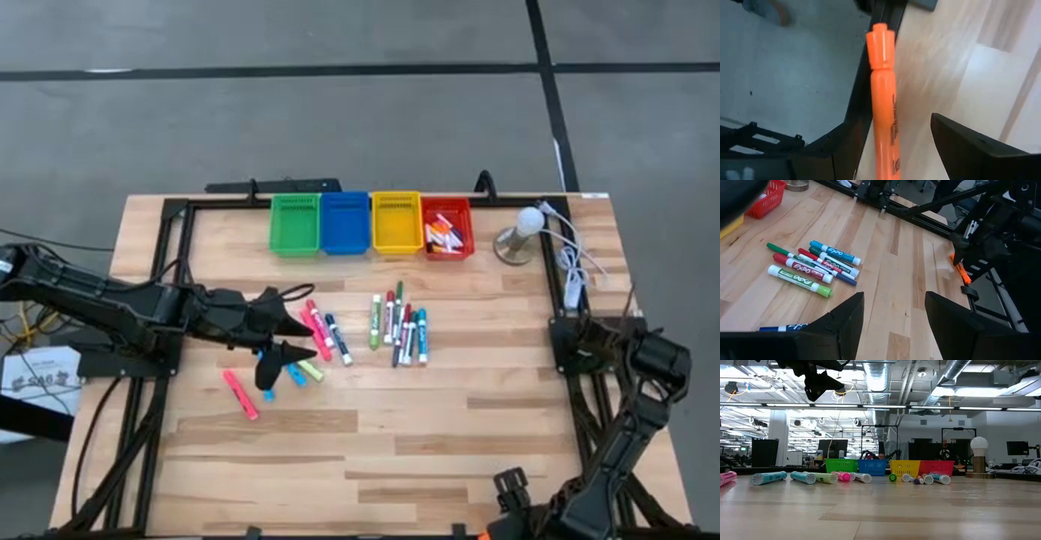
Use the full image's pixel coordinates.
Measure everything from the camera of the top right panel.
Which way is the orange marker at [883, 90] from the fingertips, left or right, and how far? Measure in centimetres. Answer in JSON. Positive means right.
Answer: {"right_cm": -0.9}
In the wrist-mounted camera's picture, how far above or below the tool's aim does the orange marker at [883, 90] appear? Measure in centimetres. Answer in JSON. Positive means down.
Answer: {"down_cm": -1.9}
